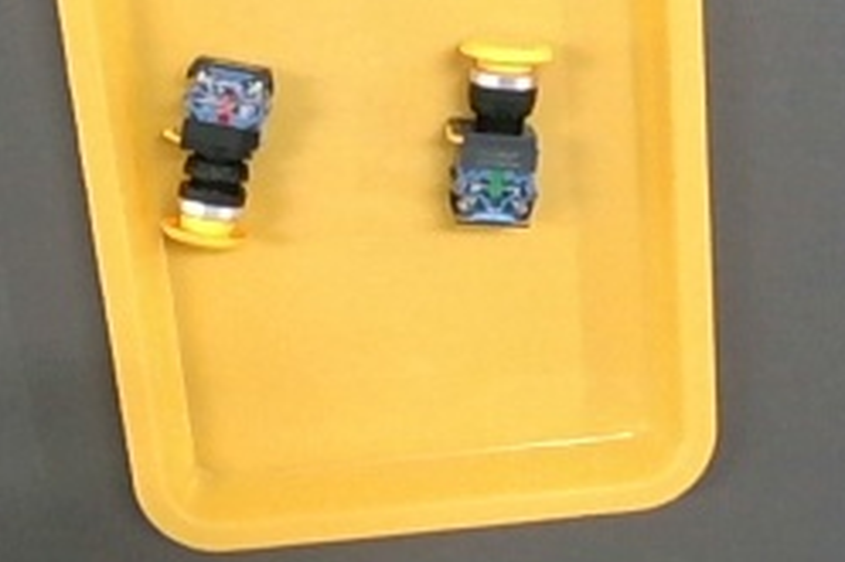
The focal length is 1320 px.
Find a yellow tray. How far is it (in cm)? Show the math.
Position in the image: (379, 369)
Edges: (87, 182), (704, 118)
Apparent size = sqrt((704 - 87)^2 + (182 - 118)^2) = 620 px
Actual size ≈ 26.2 cm
Distance = focal length * actual size / apparent size = 1320 * 26.2 / 620 = 55.8 cm
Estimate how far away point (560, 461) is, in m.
0.615
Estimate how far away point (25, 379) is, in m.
0.615
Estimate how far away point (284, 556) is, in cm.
63.8
